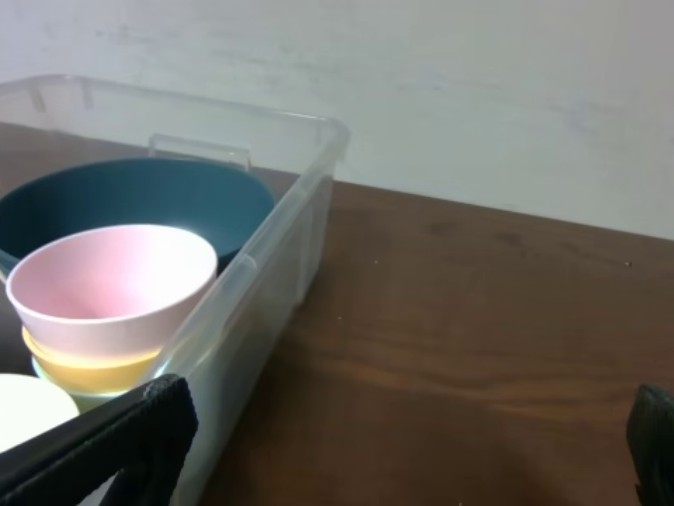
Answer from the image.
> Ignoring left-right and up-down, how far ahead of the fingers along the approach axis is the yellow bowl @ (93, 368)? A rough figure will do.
Around 6 centimeters to go.
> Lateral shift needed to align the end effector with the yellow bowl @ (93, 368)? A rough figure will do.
About 12 centimeters left.
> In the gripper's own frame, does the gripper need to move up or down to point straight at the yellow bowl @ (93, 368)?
It's down.
